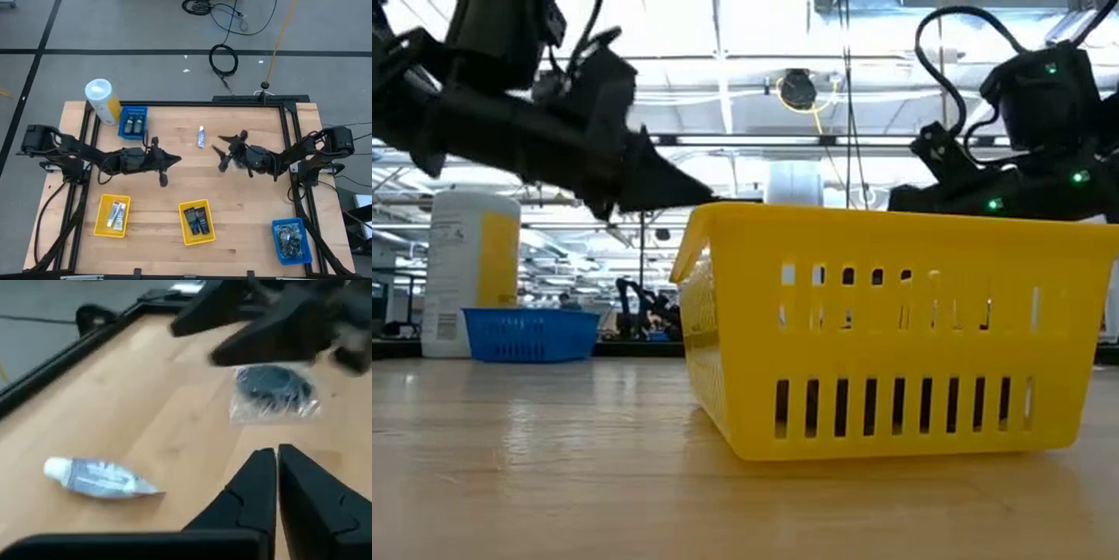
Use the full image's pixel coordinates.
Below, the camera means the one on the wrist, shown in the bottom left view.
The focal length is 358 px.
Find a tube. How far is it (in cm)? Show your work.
Position in the image: (99, 478)
Opposite edges: (101, 498), (103, 460)
Size in the image = sqrt((103 - 101)**2 + (498 - 460)**2) = 38 px
Actual size ~ 3.0 cm
Depth = focal length * actual size / size in the image = 358 * 3.0 / 38 = 28.3 cm
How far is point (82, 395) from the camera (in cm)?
41.3
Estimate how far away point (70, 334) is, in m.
2.710
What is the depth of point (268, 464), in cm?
9.0
